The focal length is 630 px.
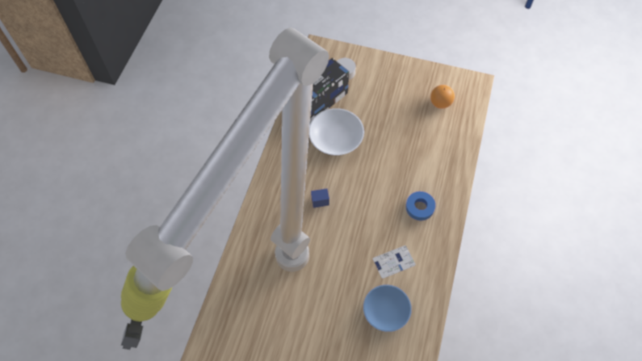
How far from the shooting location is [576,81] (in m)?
2.485

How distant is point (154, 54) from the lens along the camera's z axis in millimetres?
2567

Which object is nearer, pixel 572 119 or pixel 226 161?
pixel 226 161

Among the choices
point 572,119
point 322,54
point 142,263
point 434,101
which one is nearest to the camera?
point 142,263

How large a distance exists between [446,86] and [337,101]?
0.287 metres

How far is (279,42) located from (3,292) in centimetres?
165.1

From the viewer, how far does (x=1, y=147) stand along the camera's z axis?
236.0 cm

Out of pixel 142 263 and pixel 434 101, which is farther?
pixel 434 101

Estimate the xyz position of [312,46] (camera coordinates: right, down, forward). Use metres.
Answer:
(-0.012, -0.188, 0.883)

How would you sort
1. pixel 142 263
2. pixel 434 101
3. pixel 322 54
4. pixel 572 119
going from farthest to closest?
1. pixel 572 119
2. pixel 434 101
3. pixel 322 54
4. pixel 142 263

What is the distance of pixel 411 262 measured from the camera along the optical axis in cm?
145.7

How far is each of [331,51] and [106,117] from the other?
3.557 ft

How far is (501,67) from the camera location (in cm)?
252.1

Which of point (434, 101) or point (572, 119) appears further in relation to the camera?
point (572, 119)

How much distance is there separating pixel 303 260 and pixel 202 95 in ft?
4.050

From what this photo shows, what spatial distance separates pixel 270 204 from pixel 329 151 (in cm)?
20.2

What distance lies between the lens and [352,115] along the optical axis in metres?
1.625

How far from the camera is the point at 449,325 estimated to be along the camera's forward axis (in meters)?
2.023

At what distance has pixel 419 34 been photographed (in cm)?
260.7

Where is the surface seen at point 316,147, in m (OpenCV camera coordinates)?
(-0.012, -0.083, 1.576)

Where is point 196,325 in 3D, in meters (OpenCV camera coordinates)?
(-0.273, 0.318, 1.392)

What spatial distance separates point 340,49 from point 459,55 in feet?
3.124

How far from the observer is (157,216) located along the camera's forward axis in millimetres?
2217
